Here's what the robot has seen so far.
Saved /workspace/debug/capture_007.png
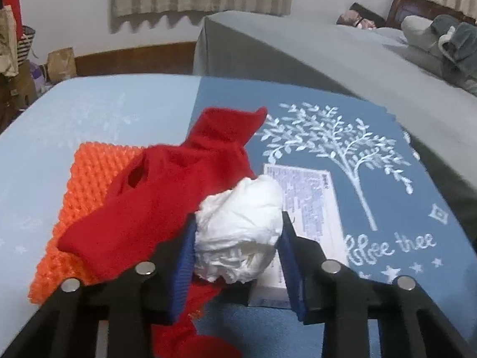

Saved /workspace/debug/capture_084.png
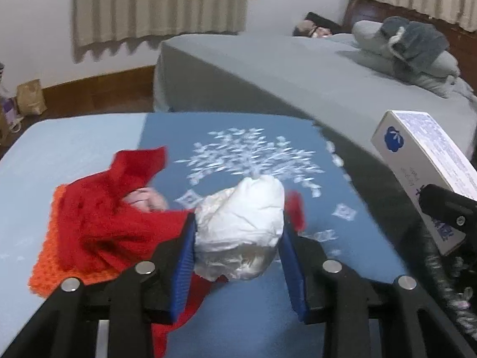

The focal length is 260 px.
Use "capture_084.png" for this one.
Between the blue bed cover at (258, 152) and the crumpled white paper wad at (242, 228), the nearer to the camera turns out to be the crumpled white paper wad.
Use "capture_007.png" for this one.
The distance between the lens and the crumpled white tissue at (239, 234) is 9.7 cm.
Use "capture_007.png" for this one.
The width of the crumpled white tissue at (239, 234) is 3.6 cm.
